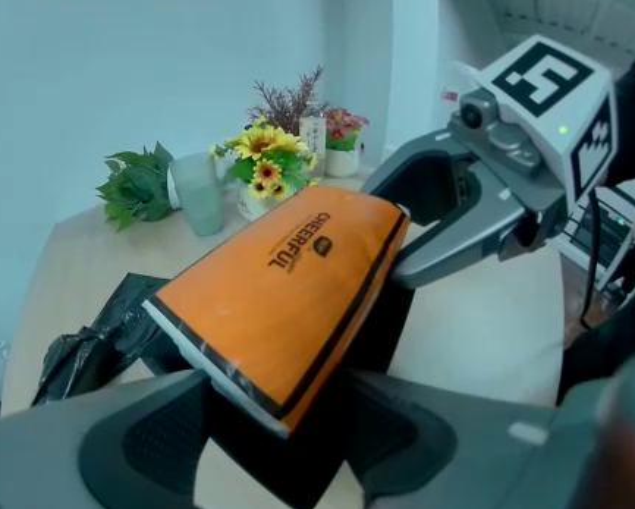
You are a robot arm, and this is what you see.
### Based on this photo, what's the distance between the point at (277,123) and the point at (264,399) (centimeters)? Number only.
55.4

### How far is the point at (431,162) from where the picture was taken (centimeters)? Number only.
16.3

### Roughly how much farther back than the point at (147,242) is the point at (277,123) (centimeters)? Number only.
14.3

### please estimate depth for the point at (68,316)
[centimeters] Number only.
18.9

### Is the distance from the camera to the point at (286,282) smaller than the distance from the camera to the point at (264,399)?
No.

